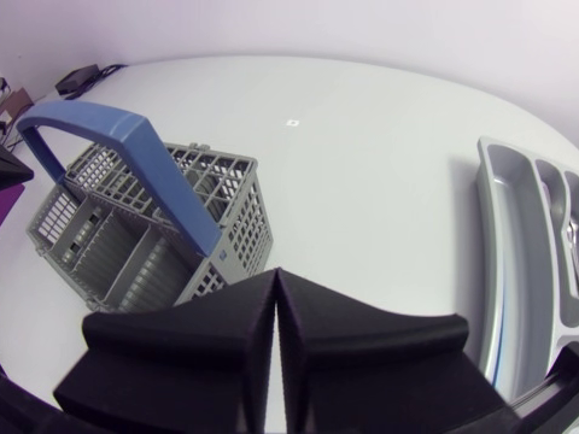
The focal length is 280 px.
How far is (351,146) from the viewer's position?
36.9 centimetres

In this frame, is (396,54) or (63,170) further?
(396,54)

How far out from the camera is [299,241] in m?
0.293

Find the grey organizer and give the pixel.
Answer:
[514,259]

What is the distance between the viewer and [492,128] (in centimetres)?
37.3

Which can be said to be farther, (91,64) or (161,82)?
(91,64)

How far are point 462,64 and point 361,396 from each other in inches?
25.47

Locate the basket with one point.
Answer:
(140, 229)

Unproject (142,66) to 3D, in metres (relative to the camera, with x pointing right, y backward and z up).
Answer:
(-0.478, -0.705, 0.488)

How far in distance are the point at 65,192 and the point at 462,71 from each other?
28.68 inches

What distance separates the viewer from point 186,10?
1.753 ft

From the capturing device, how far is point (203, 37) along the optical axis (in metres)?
0.603

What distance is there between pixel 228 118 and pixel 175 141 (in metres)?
0.099

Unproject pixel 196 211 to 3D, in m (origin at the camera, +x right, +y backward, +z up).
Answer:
(-0.049, -0.138, 0.003)

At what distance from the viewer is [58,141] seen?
0.521m

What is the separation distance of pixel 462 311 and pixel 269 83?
500 millimetres

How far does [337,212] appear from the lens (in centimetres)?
30.9

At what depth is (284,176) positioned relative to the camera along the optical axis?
0.349 m
